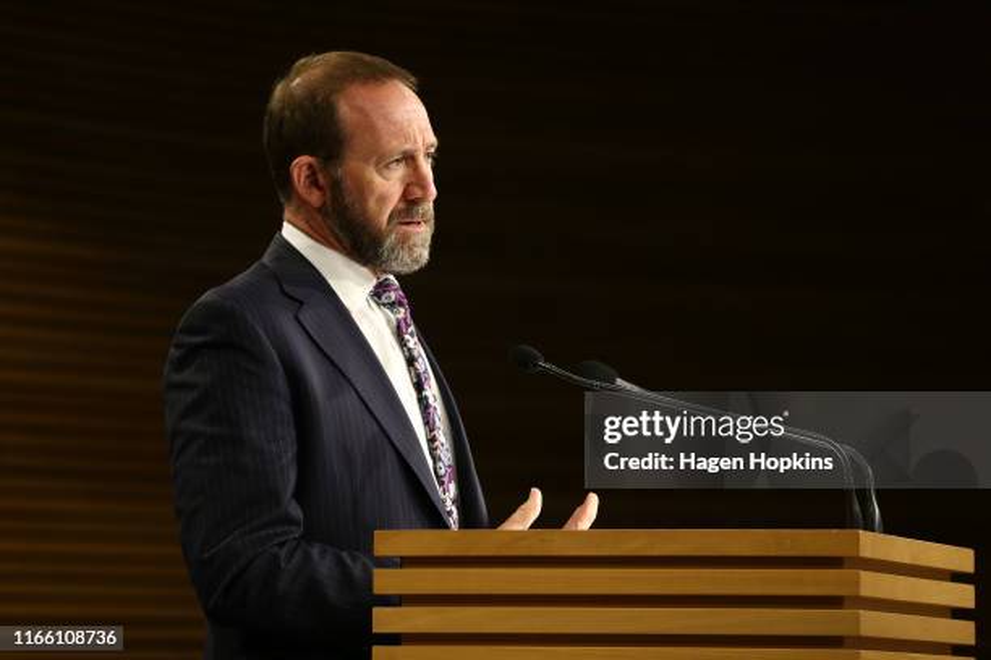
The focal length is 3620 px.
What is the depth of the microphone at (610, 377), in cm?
556.6
